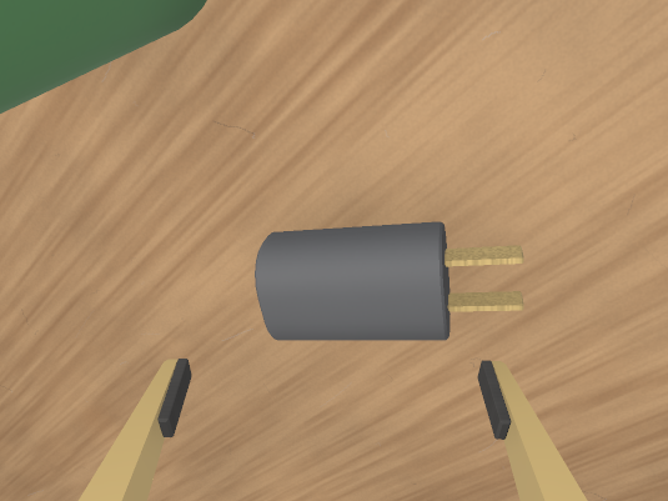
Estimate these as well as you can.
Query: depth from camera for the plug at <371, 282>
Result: Approximately 12 cm.
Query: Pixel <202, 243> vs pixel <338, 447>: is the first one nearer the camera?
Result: Yes.
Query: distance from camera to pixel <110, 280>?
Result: Approximately 17 cm.
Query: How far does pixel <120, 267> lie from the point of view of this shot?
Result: Approximately 16 cm.
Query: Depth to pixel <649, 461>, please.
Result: Approximately 15 cm.
